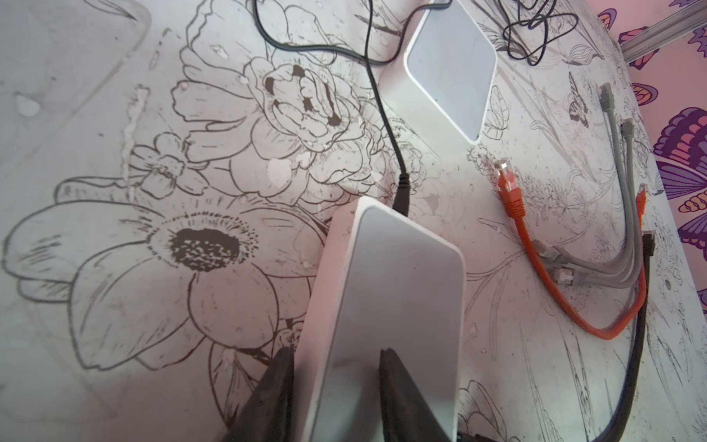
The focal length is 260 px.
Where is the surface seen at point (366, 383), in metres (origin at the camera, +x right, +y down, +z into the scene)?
(0.004, 0.051, 0.089)

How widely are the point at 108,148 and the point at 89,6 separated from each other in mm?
51

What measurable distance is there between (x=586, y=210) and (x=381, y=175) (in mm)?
285

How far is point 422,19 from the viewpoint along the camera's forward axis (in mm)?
161

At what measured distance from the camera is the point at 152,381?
0.08 metres

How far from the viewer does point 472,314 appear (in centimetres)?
16.6

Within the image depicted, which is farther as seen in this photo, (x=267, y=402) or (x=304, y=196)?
(x=304, y=196)

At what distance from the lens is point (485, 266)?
0.18 m

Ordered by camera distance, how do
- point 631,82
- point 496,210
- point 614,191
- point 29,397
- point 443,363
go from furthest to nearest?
point 631,82 → point 614,191 → point 496,210 → point 443,363 → point 29,397

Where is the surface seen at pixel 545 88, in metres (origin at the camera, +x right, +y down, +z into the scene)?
(0.220, -0.143, 0.315)

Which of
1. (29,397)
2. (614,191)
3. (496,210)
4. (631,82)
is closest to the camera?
(29,397)

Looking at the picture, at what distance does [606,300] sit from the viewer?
28.2 cm

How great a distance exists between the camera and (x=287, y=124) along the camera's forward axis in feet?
0.40

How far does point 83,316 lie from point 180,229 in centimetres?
3.4

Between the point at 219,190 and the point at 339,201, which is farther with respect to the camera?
the point at 339,201

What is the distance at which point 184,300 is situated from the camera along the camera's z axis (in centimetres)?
8.6

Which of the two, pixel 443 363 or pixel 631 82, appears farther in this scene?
pixel 631 82

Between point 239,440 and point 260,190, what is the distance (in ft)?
0.26

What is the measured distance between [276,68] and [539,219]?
0.24 m

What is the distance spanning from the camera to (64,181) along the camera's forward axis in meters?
0.07

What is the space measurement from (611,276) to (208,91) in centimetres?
39.2

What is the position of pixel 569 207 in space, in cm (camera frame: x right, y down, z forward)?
(21.7, -1.3, 28.1)

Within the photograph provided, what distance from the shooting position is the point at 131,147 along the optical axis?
8.5cm
